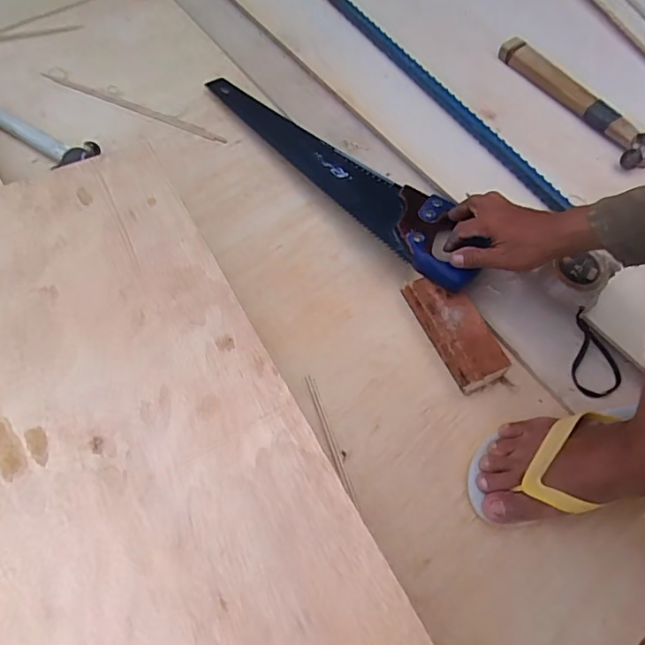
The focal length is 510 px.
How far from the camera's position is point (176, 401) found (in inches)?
17.95

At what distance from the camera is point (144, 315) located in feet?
1.599

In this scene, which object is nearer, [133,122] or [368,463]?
[368,463]

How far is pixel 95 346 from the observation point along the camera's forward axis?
18.42 inches

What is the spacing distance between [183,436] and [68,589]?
0.451 feet

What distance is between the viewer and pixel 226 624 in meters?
0.379

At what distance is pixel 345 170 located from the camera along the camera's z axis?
0.729 meters

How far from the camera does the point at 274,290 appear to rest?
2.169 feet

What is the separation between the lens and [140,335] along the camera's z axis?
1.567 feet

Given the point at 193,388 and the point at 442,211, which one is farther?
the point at 442,211

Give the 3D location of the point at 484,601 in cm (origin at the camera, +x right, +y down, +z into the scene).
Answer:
(16.2, 27.9, 50.6)

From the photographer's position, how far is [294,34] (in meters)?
0.826

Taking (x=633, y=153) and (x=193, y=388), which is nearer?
(x=193, y=388)

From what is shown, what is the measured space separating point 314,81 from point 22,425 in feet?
2.116

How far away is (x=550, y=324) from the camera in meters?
0.660

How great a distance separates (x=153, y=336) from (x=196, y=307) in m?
0.049

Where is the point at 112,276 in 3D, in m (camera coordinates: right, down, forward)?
(-0.208, -0.045, 0.501)

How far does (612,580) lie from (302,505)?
0.349 metres

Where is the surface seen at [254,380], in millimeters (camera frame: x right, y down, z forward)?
(-63, 54, 469)

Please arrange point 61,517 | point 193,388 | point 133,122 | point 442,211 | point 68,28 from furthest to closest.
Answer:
point 68,28, point 133,122, point 442,211, point 193,388, point 61,517

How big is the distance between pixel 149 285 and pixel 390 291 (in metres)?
0.309

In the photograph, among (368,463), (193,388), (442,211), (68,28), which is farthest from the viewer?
(68,28)

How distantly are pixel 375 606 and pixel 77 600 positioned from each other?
0.740ft
